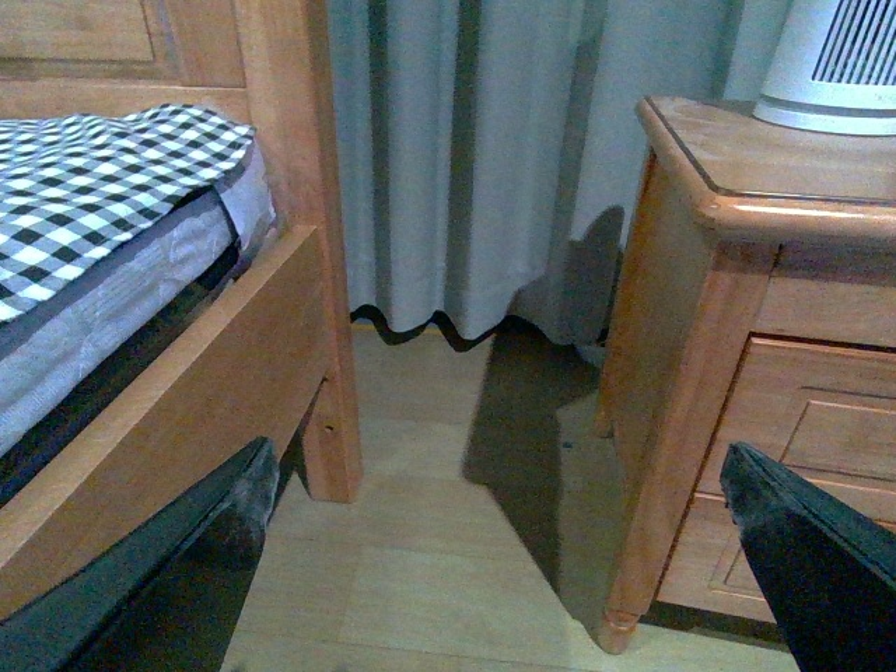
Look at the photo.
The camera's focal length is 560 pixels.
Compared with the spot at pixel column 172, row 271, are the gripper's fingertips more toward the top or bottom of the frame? bottom
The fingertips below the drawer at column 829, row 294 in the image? yes
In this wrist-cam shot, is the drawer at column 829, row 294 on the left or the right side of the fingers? right
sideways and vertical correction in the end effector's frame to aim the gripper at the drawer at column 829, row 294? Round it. 23 centimetres to the right, 8 centimetres down
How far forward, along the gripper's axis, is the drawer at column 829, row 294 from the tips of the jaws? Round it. 24 centimetres
